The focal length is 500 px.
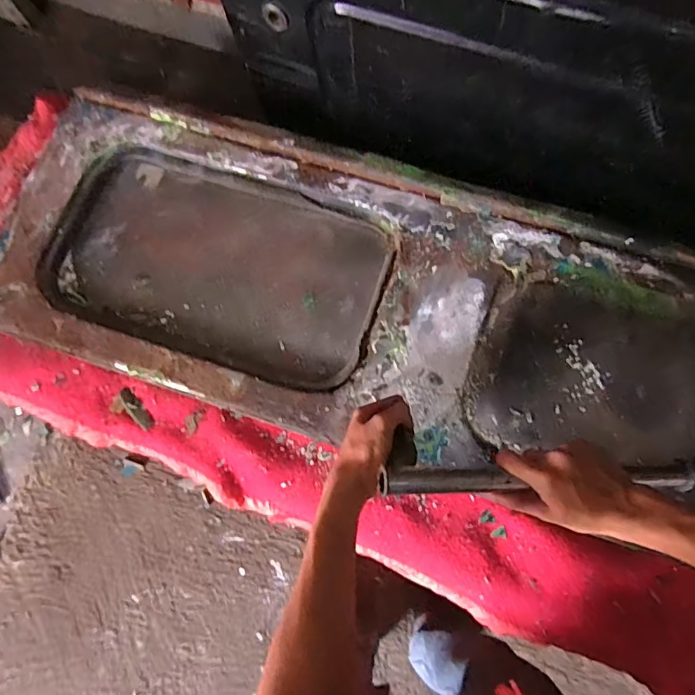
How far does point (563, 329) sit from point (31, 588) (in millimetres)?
1391

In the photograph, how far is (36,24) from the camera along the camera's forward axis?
924mm

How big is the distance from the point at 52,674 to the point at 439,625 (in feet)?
3.03

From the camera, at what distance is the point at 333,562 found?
16.90 inches

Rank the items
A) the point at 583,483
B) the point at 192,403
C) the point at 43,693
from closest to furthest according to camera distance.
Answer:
the point at 583,483
the point at 192,403
the point at 43,693

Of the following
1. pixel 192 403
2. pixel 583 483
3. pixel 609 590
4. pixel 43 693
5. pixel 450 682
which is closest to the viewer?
pixel 583 483

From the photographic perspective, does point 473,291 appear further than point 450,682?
No

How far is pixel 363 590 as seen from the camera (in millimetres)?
1216

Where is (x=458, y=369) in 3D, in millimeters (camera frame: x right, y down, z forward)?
(141, 28, 629)

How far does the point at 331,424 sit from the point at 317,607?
24.9 centimetres

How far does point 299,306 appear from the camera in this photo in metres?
0.68

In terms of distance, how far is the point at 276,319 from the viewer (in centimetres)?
67.9

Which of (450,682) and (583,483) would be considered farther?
(450,682)

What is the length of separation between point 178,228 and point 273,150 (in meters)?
0.17

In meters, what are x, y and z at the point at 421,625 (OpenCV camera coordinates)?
(0.174, 0.651, 1.154)

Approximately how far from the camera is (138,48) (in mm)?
885

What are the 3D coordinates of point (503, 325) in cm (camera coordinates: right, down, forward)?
(20.2, -2.8, 63.8)

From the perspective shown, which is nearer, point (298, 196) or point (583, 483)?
point (583, 483)

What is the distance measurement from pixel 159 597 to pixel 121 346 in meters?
0.88

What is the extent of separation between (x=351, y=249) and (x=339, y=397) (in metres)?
0.21

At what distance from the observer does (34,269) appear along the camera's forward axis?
707 millimetres

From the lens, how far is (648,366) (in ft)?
1.98

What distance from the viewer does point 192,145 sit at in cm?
73.4
